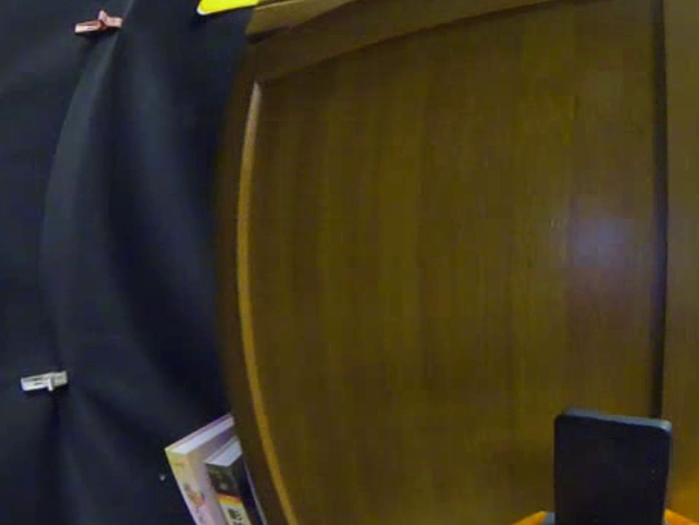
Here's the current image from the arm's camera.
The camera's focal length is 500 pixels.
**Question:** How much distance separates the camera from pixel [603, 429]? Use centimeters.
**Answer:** 9.8

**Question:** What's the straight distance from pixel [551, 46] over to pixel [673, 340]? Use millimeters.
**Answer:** 121

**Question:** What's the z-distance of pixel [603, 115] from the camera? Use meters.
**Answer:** 0.135

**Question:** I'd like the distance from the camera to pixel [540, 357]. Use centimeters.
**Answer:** 15.4

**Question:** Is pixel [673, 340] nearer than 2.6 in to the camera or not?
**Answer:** no

